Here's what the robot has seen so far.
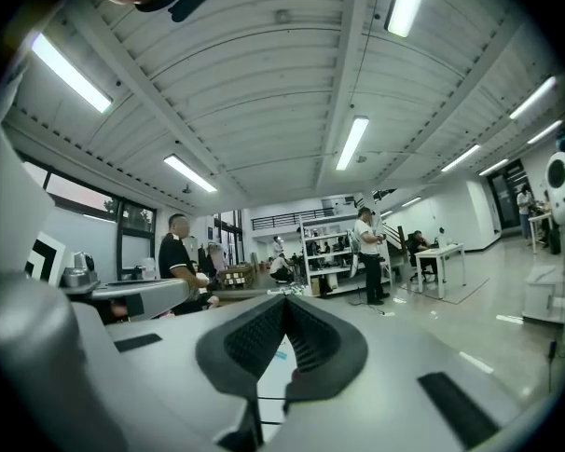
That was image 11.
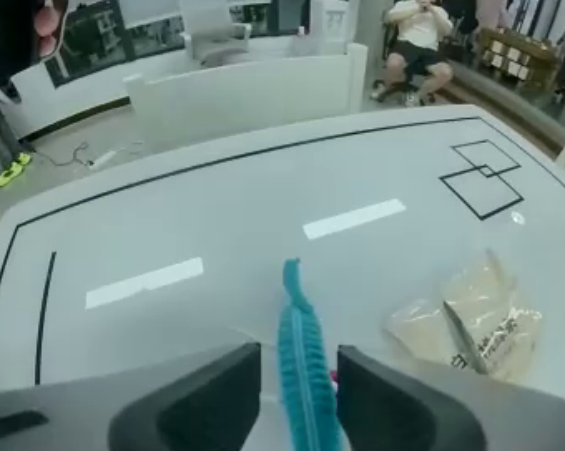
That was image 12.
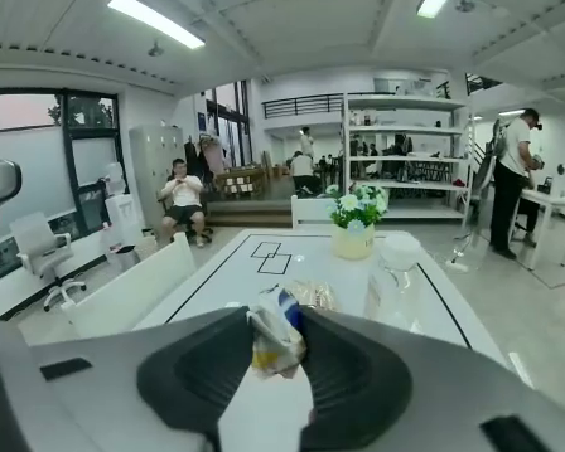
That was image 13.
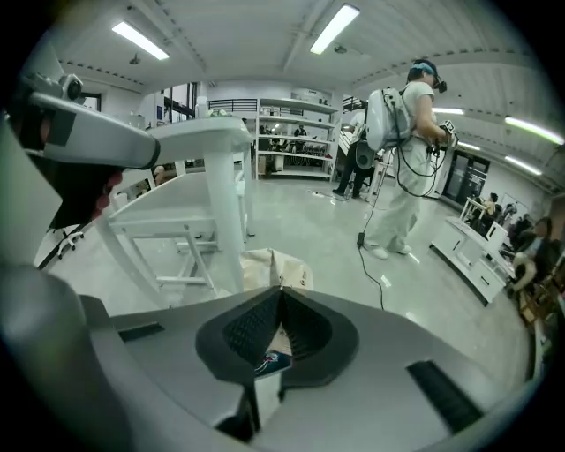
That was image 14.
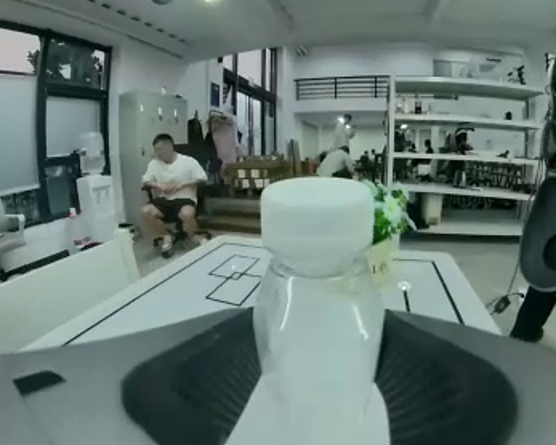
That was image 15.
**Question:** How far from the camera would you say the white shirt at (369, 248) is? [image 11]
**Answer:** Approx. 7.0 feet

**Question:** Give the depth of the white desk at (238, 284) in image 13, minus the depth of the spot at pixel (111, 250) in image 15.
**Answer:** -0.2 feet

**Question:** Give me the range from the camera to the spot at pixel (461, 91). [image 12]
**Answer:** Approx. 7.4 feet

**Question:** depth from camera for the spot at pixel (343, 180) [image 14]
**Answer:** Approx. 7.7 feet

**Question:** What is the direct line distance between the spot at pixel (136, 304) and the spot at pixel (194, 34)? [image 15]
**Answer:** Approx. 13.5 feet

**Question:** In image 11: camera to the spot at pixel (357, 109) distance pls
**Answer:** Approx. 4.7 feet

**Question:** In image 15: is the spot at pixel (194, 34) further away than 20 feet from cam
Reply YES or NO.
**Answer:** NO

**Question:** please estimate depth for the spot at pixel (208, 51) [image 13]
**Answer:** Approx. 7.0 feet

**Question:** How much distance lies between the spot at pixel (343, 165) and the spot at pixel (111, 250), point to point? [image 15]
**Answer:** Approx. 11.0 feet

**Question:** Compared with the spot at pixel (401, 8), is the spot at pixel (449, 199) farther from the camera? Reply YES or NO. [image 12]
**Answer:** NO

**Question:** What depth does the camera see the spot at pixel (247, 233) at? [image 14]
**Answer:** Approx. 3.9 feet

